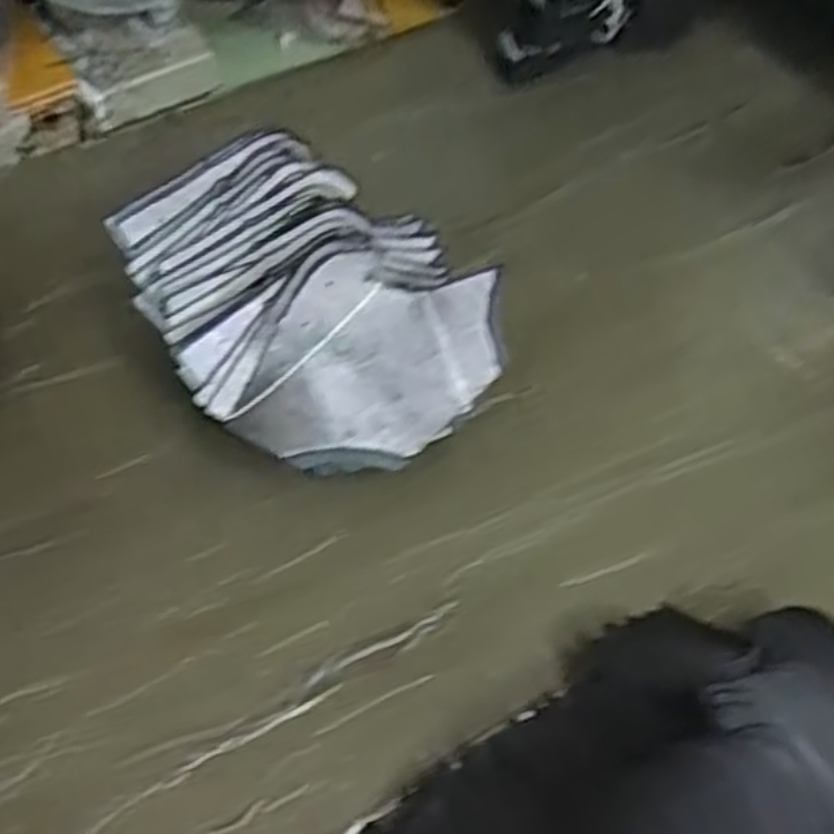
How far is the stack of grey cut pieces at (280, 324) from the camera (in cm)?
45.6
